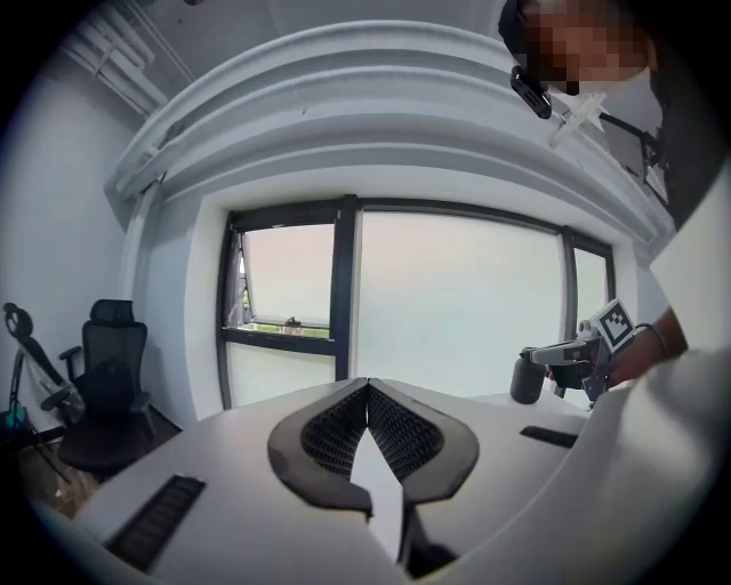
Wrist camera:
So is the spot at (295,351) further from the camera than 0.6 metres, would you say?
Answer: Yes
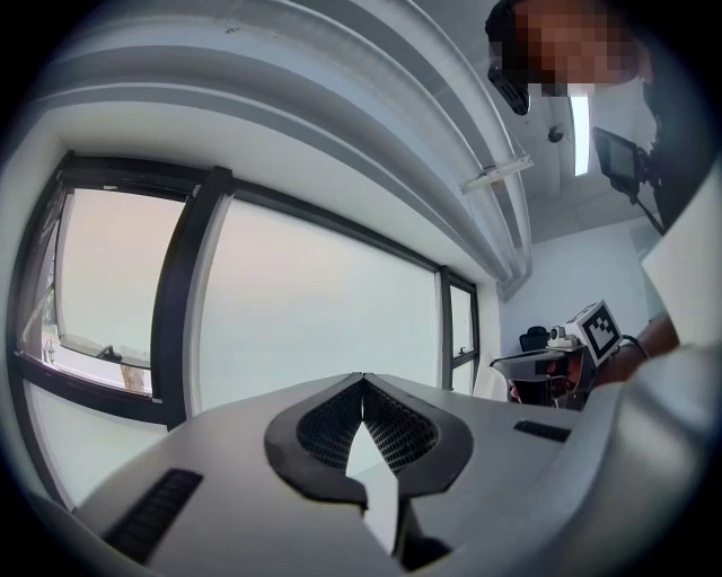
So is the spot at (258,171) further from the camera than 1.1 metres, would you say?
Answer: No
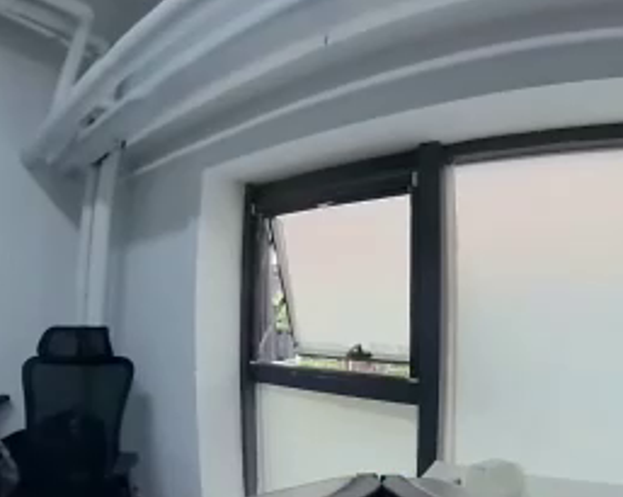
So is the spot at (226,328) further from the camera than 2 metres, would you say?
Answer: No
